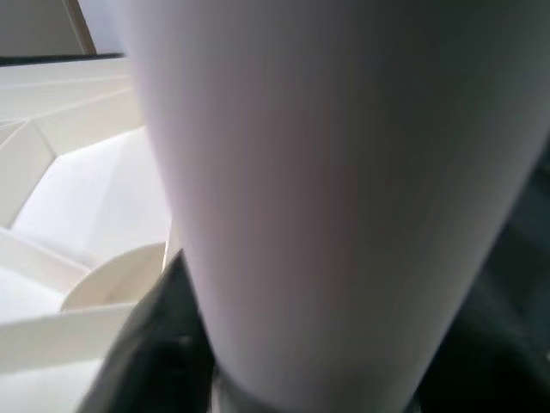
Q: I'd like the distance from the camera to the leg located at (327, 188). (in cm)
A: Roughly 4.2 centimetres.
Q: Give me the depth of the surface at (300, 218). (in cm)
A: About 4.5 centimetres.
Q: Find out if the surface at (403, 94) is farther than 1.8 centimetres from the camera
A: yes
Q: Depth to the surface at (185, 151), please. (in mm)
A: The surface at (185, 151) sits about 47 millimetres away.
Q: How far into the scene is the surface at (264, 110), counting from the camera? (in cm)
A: Its depth is about 3.9 centimetres.
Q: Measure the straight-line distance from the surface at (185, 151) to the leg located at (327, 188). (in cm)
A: I get 2.0 centimetres.
